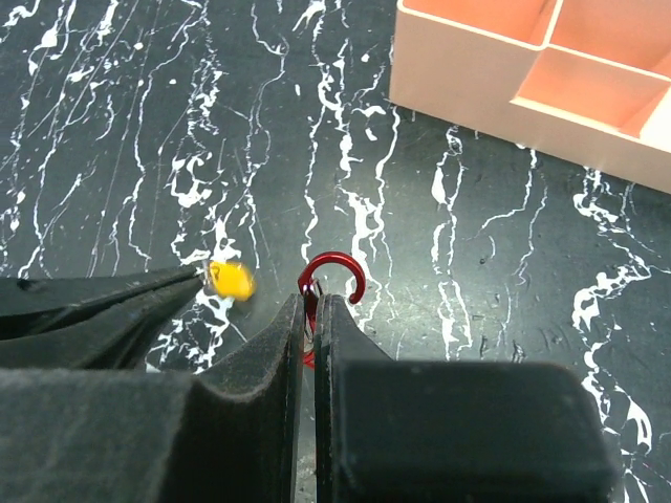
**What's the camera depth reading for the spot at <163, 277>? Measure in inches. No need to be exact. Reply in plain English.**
Roughly 8 inches.

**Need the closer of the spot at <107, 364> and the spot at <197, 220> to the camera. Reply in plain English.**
The spot at <107, 364> is in front.

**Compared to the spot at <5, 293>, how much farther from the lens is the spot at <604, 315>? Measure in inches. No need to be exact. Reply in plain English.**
5 inches, approximately.

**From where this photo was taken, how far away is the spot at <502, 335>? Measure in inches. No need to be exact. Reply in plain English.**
Close to 11 inches.

